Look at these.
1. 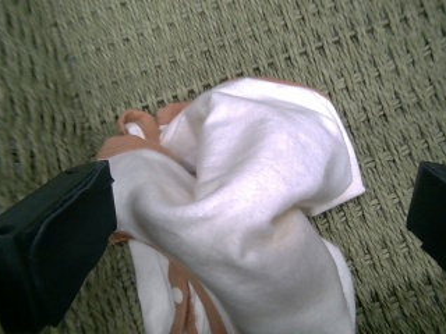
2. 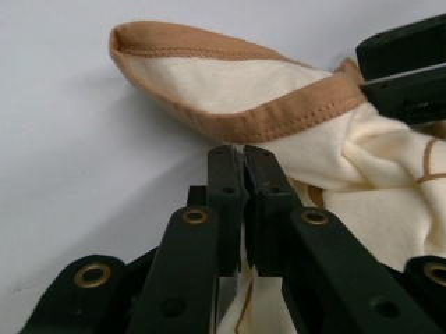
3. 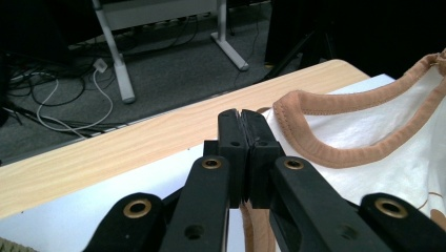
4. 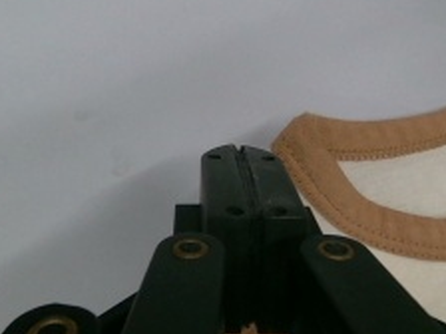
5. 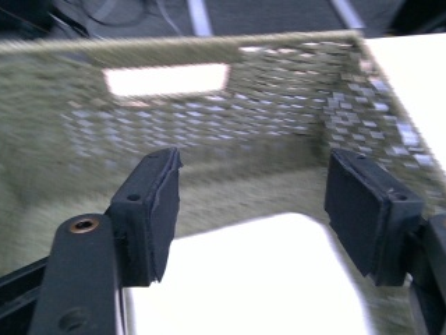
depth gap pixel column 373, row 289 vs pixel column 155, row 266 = 14 cm
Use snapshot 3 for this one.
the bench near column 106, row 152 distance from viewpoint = 33 cm
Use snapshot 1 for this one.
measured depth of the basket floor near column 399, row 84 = 17 cm
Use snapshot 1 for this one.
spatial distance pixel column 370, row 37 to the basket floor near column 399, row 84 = 3 cm
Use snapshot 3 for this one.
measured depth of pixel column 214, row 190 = 7 cm
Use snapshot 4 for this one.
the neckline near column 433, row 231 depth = 13 cm
